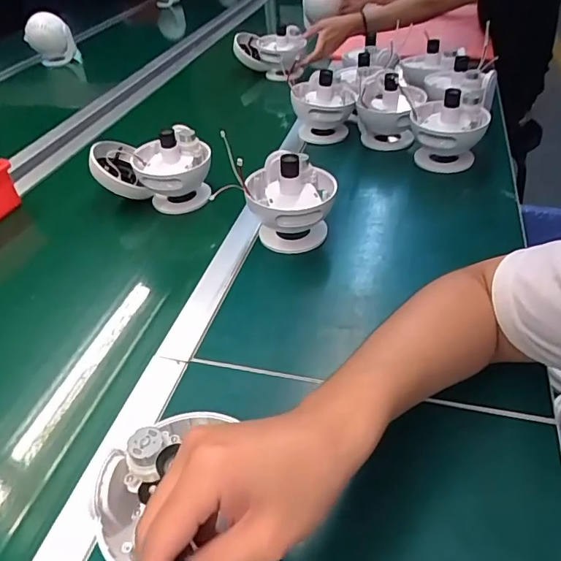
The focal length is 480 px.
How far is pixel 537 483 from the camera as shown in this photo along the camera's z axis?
0.38 meters

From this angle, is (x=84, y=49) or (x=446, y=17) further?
(x=84, y=49)

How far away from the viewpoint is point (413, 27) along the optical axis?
3.606ft

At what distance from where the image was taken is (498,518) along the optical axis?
0.36 m

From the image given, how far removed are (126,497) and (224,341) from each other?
8.21 inches

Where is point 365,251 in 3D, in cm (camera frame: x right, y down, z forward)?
(11.1, -3.8, 62.4)

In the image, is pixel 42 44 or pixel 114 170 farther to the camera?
pixel 42 44

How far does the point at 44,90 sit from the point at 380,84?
41.37 inches

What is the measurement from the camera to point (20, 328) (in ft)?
2.69

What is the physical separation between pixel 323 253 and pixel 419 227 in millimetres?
146

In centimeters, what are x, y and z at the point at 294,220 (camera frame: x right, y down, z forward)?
(1.7, -7.3, 59.1)

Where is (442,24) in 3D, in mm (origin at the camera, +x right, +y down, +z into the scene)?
(420, -665, 1244)

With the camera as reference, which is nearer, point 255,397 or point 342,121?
point 255,397

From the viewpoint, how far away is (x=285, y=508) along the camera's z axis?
0.25 m

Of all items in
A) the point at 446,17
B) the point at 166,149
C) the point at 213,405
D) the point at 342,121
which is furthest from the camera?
the point at 446,17

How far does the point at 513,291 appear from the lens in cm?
38.7

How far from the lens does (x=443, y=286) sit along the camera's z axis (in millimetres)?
428

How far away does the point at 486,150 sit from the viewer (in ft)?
2.51

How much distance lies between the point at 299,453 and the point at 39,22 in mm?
1384

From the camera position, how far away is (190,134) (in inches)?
28.12

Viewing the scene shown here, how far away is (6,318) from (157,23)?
1.38 metres

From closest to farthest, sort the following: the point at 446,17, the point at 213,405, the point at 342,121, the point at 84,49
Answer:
the point at 213,405 → the point at 342,121 → the point at 446,17 → the point at 84,49

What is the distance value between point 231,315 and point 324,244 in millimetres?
172
